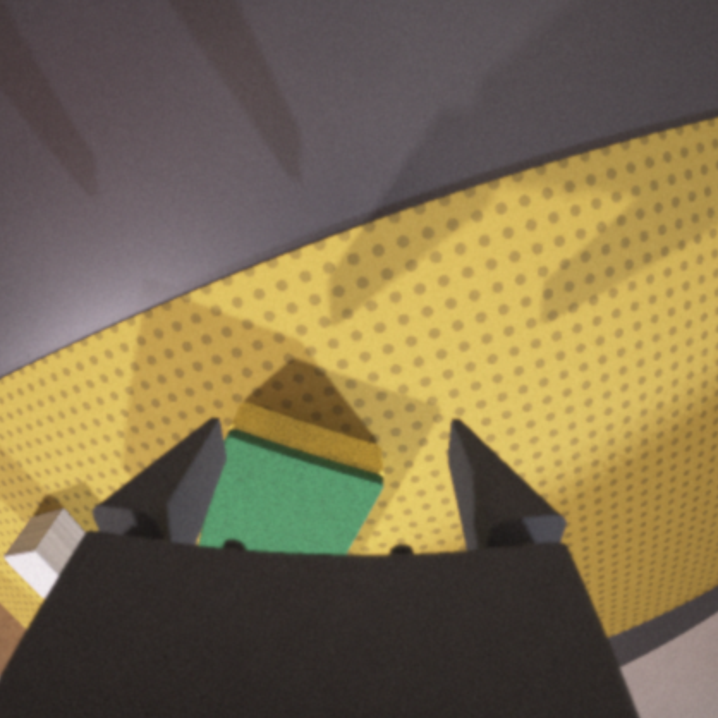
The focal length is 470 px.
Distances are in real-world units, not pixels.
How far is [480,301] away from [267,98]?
10.5 centimetres

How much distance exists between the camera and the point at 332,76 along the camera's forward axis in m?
0.137

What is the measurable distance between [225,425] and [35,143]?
14.3 centimetres

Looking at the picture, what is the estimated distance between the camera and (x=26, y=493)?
0.727ft

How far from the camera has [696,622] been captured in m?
0.292

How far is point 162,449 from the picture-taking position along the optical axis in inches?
7.91

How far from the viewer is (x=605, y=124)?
140 mm

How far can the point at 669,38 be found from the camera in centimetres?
12.2

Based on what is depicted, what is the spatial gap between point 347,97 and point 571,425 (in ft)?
0.530

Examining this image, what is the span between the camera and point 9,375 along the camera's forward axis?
187 millimetres

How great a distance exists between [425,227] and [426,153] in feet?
0.085

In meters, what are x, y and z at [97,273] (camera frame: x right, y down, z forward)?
(-0.105, -0.032, 0.167)

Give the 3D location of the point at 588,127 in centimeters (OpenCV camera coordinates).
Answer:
(8.3, -8.2, 14.1)

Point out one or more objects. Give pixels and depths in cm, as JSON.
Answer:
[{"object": "sponge", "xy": [292, 485], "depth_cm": 17.4}, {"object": "block", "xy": [45, 548], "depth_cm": 19.8}]

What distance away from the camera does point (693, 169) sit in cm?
14.3
